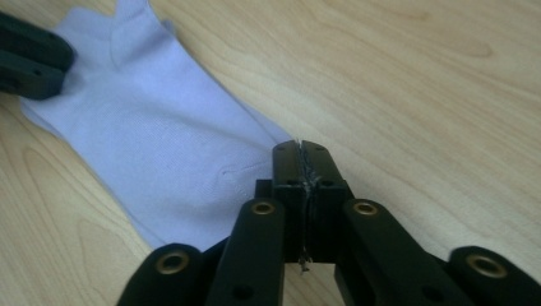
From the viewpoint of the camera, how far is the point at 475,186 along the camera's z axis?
133 millimetres

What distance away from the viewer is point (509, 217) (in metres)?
0.127

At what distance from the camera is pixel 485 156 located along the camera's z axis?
0.138 m

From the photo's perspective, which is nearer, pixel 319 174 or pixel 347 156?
pixel 319 174

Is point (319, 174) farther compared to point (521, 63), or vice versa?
point (521, 63)

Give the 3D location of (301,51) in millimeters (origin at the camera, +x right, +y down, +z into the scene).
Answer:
(19, -61, 168)

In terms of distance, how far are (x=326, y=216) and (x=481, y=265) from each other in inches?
1.38

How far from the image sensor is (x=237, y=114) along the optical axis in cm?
15.3

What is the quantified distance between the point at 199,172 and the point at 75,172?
0.259ft

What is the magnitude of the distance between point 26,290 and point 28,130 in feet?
0.287

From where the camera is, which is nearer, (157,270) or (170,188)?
(157,270)

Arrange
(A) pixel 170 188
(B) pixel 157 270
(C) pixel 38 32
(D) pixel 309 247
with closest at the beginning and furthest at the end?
(B) pixel 157 270 < (D) pixel 309 247 < (A) pixel 170 188 < (C) pixel 38 32

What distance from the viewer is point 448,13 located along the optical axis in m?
0.172

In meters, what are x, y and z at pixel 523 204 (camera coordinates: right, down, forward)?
(0.119, 0.024, 0.129)

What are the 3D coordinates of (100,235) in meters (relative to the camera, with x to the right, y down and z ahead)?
(-0.084, 0.041, 0.137)

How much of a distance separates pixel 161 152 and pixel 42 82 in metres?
0.079

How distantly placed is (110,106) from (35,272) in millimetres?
89

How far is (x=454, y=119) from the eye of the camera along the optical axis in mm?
146

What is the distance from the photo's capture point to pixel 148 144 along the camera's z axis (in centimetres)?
14.0

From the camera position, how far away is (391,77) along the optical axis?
0.519ft

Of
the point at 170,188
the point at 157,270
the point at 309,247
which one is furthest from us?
the point at 170,188

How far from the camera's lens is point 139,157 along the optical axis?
0.143 metres

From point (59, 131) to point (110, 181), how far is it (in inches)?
1.85
